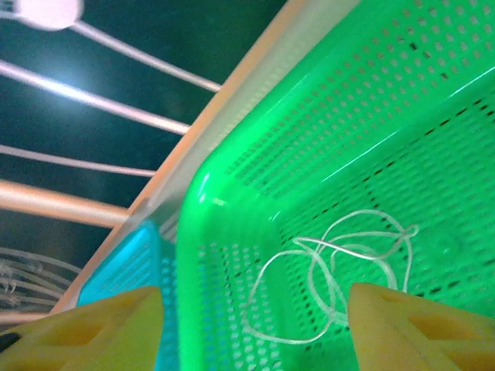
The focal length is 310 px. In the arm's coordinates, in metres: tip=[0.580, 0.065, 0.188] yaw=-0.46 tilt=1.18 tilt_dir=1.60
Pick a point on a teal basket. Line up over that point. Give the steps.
Teal basket: at (141, 262)
Going straight down, the gripper lands at: (452, 324)
Error right in the image ≈ -0.311 m
Error up in the image ≈ 0.089 m
Image right, in the arm's axes = (cos(yaw), sin(yaw)) = (cos(-0.46), sin(-0.46)) = (0.896, -0.444)
Image up, in the arm's axes = (-sin(yaw), cos(yaw)) = (0.444, 0.896)
Move = error right × image right + error up × image up = -0.311 × (0.896, -0.444) + 0.089 × (0.444, 0.896) = (-0.239, 0.218) m
New position = tip + move = (0.580, 0.065) + (-0.239, 0.218) = (0.341, 0.283) m
Length of the move = √((-0.239)² + 0.218²) = 0.323 m
Lined up already (within 0.02 m)? 0.323 ≥ 0.02, so no
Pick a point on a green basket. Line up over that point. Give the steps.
Green basket: at (379, 124)
Going straight down, the gripper lands at: (452, 324)
Error right in the image ≈ 0.000 m
Error up in the image ≈ 0.145 m
Image right, in the arm's axes = (cos(yaw), sin(yaw)) = (cos(-0.46), sin(-0.46)) = (0.896, -0.444)
Image up, in the arm's axes = (-sin(yaw), cos(yaw)) = (0.444, 0.896)
Move = error right × image right + error up × image up = 0.000 × (0.896, -0.444) + 0.145 × (0.444, 0.896) = (0.064, 0.130) m
New position = tip + move = (0.580, 0.065) + (0.064, 0.130) = (0.644, 0.195) m
Length of the move = √(0.064² + 0.130²) = 0.145 m
Lined up already (within 0.02 m)? 0.145 ≥ 0.02, so no
